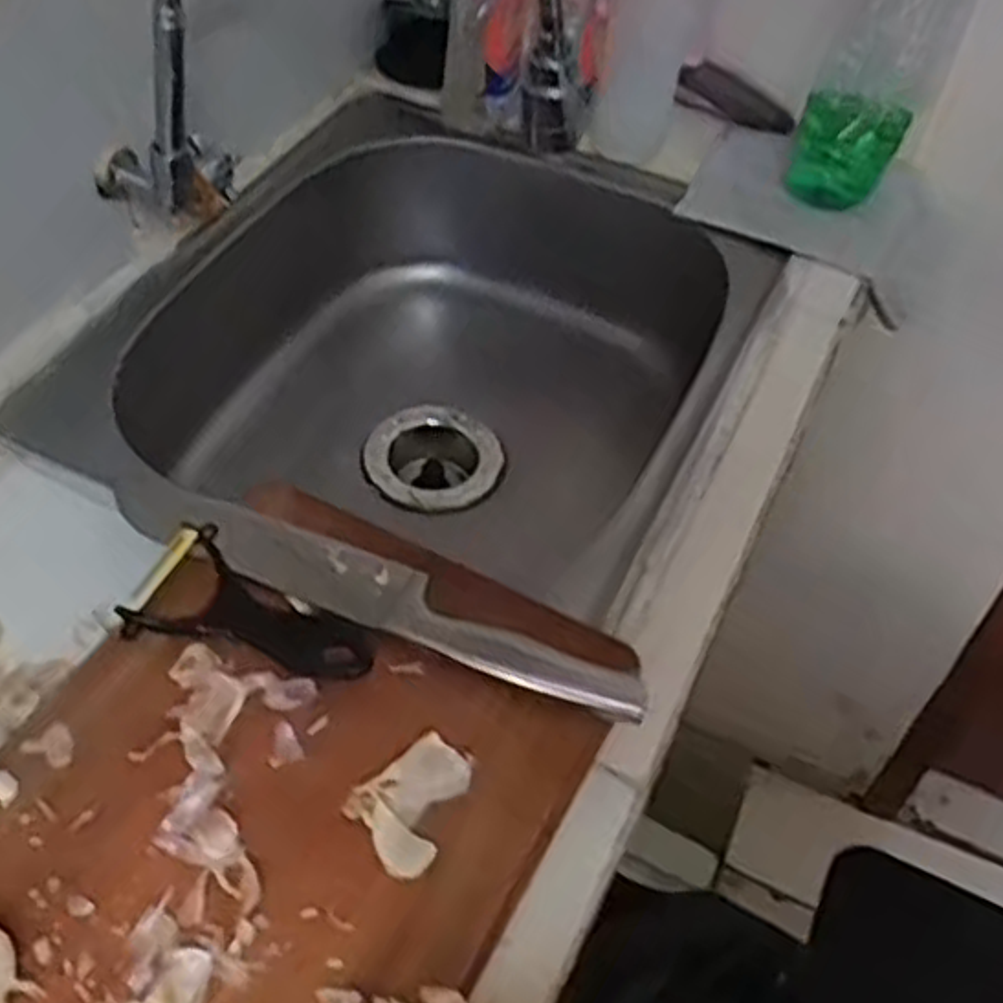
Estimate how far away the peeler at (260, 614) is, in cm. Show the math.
Opposite edges: (116, 608), (373, 666)
Physical size ≈ 12.6 cm
Size in pixels = √((373 − 116)² + (666 − 608)²) = 263 px
Focal length ≈ 1090 px
Distance from the camera = focal length × physical size ÷ size in pixels = 1090 × 12.6 ÷ 263 = 52.2 cm
